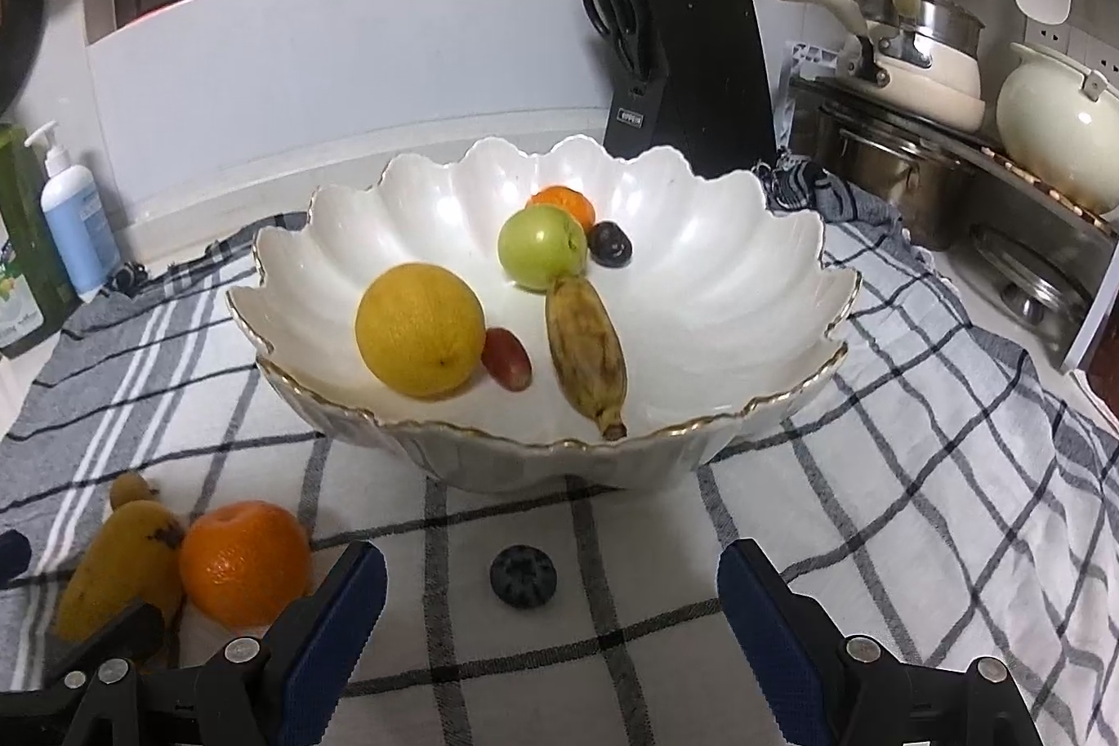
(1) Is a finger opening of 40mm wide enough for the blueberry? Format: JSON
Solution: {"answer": true}
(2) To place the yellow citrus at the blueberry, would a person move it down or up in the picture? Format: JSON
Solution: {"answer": "down"}
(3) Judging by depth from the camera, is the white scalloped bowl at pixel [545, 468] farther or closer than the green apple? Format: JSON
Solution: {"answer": "closer"}
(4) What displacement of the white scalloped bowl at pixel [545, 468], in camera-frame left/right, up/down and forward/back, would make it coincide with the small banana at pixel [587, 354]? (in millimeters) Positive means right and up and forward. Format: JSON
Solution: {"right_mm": 16, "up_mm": 38, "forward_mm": 64}
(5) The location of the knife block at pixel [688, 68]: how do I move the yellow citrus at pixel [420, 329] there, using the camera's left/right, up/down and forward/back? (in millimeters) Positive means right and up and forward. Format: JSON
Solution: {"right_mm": 163, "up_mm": 252, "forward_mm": 153}
